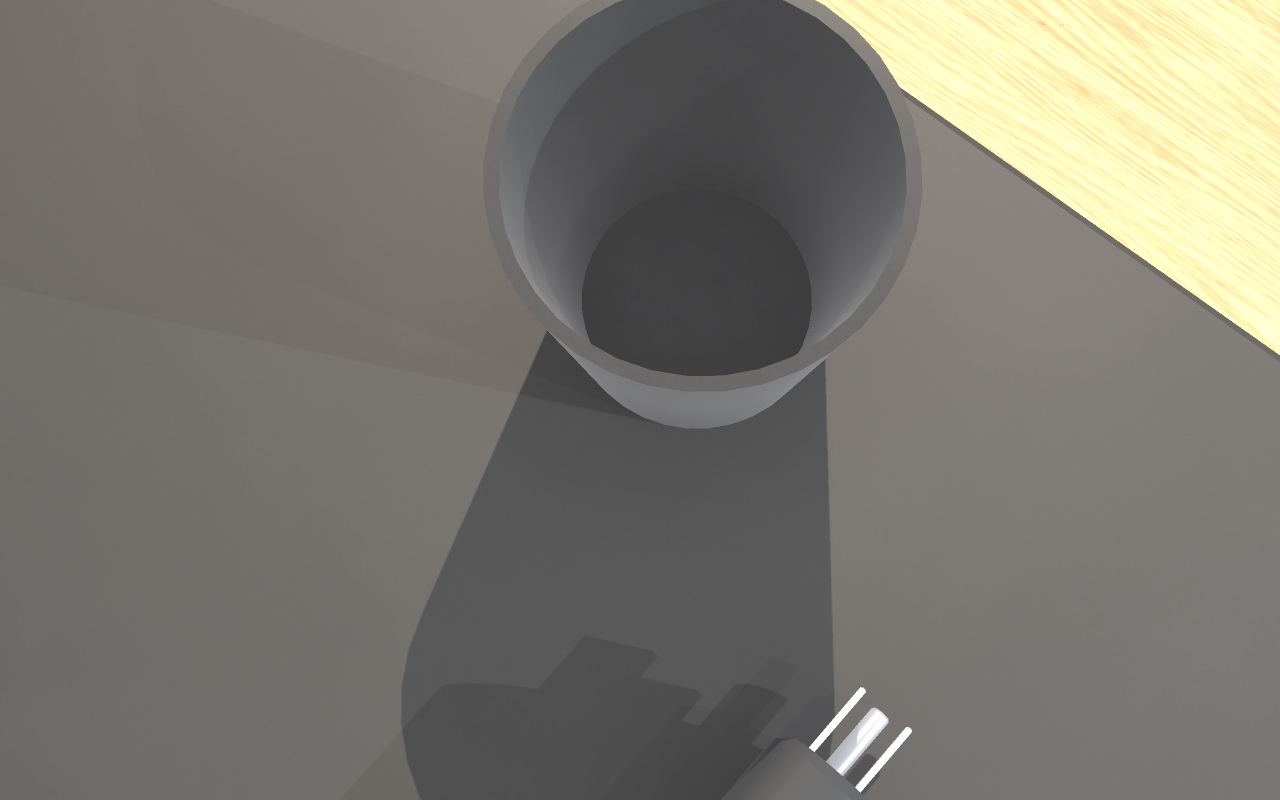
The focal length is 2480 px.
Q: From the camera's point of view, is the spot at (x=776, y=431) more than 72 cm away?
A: no
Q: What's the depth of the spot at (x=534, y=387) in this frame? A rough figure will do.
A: ~56 cm
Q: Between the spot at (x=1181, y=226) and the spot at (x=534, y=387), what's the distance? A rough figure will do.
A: ~82 cm
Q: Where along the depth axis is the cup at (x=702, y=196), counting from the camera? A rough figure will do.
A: ~57 cm
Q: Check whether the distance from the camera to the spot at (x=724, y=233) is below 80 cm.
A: yes
